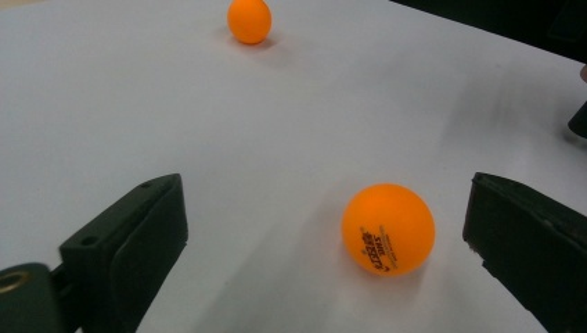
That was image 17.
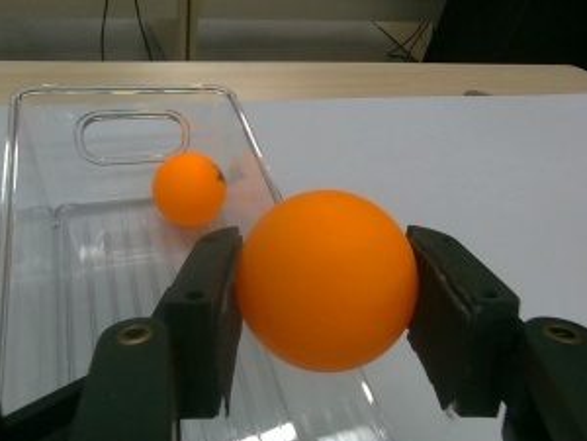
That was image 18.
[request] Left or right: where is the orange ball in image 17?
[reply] Right
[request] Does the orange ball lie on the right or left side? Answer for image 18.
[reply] Left
